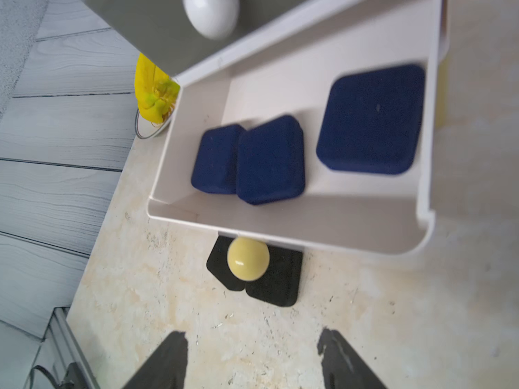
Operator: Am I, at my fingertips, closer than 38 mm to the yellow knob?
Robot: No
